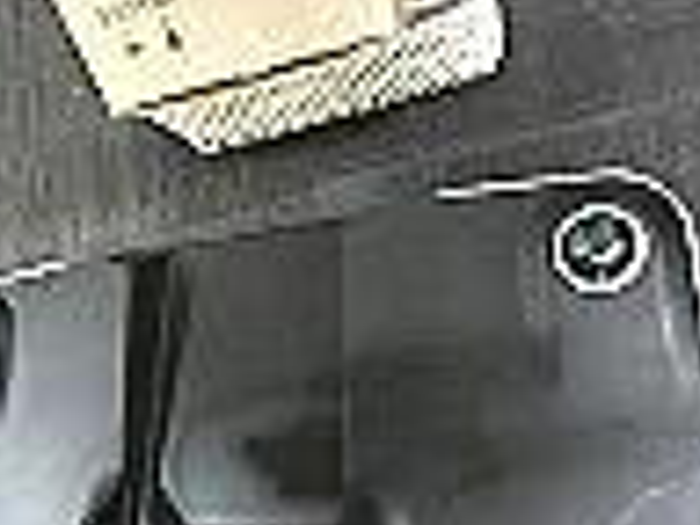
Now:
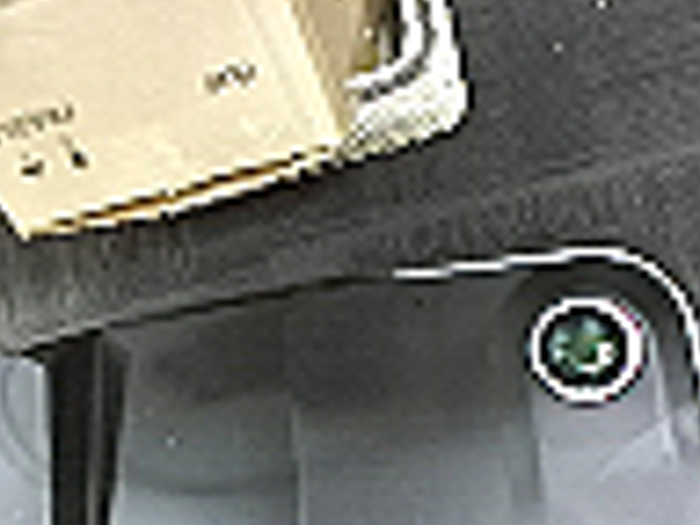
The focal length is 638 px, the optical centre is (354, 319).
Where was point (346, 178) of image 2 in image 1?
[390, 119]
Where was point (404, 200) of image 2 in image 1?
[443, 137]
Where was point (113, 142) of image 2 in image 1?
[204, 24]
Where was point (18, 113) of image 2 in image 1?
out of view
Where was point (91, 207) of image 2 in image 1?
[172, 90]
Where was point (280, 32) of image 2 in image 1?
out of view
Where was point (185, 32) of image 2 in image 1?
out of view
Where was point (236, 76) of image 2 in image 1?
out of view
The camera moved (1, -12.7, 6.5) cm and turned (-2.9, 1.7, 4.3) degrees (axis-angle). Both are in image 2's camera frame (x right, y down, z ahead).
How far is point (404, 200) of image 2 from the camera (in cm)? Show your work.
Match in image 1: (443, 137)
Lens distortion: small
With the camera's turn undone = (443, 137) rotated by (2.9, -1.7, -4.3) degrees = (410, 97)
Shift in y = 97 - 200 = -103 px
Pixels from centre = 97 - 319 = -222 px
Depth = (focal length * move down - pixels from centre * move ahead) / shift = (638 * (-12.7) - (-222) * 6.5) / (-103) = (-8102.6 - (-1443)) / (-103) = -6659.6 / (-103) = 64.7 cm
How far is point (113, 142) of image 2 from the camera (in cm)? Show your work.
Match in image 1: (204, 24)
Lens distortion: small
With the camera's turn undone = (204, 24) rotated by (2.9, -1.7, -4.3) degrees = (156, -5)
Shift in y = -5 - 142 = -147 px
Pixels from centre = -5 - 319 = -324 px
Depth = (focal length * move down - pixels from centre * move ahead) / shift = (638 * (-12.7) - (-324) * 6.5) / (-147) = (-8102.6 - (-2106)) / (-147) = -5996.6 / (-147) = 40.8 cm
